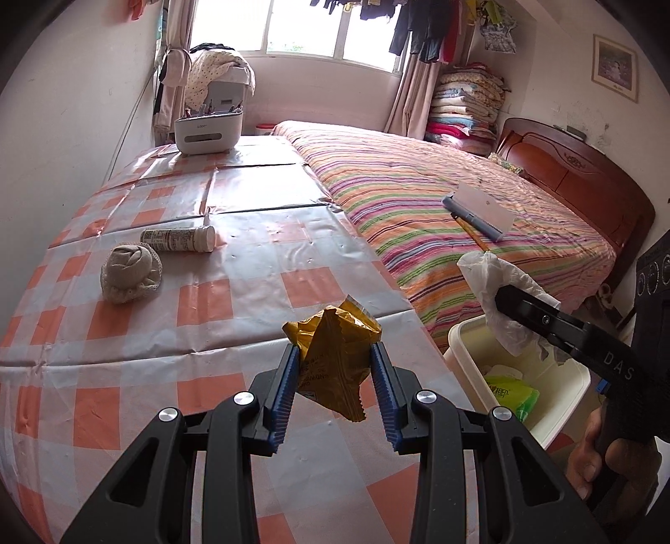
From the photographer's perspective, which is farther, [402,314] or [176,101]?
[176,101]

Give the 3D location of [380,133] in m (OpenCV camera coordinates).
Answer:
(0.259, -0.854, 1.262)

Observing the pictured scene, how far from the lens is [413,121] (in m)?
2.252

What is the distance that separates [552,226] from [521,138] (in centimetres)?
175.0

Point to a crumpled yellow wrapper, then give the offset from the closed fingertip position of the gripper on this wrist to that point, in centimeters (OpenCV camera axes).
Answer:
(335, 356), offset (0.1, -0.1, -1.3)

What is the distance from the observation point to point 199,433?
0.063m

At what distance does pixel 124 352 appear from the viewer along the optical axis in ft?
0.548

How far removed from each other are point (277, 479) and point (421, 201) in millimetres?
521

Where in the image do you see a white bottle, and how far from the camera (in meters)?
(180, 239), 0.263 meters

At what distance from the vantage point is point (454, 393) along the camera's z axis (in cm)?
19.2

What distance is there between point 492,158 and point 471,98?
71.0 centimetres

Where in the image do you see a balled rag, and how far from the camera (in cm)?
[131,273], 20.5 cm

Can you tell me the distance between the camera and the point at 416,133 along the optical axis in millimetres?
2302

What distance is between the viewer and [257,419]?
0.235ft

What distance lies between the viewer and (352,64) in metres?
1.919

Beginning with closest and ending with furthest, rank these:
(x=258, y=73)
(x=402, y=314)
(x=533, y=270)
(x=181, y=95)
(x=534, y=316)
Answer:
(x=534, y=316)
(x=402, y=314)
(x=533, y=270)
(x=181, y=95)
(x=258, y=73)

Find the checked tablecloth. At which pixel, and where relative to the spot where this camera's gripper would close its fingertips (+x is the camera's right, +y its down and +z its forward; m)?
[235,272], offset (-0.109, -0.048, 0.136)

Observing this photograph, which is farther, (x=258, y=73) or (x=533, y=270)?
(x=258, y=73)

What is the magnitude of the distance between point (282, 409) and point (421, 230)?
378mm

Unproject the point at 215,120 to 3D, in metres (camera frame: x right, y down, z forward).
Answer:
(-0.326, -0.448, 0.541)

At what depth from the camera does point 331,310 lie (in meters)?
0.115
